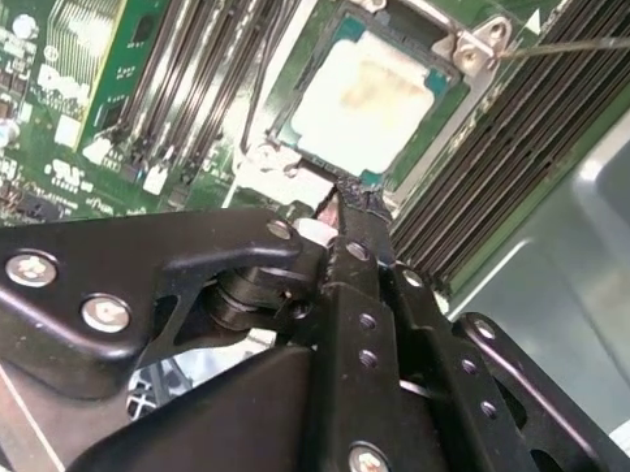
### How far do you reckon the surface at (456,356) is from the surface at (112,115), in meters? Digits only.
0.150

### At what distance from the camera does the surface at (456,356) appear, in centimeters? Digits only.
9.6

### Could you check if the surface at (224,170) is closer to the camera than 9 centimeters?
no

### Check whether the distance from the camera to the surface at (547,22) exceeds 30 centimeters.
no

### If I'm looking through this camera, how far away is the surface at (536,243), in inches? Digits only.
8.5

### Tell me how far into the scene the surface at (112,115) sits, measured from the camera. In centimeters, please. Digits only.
18.7

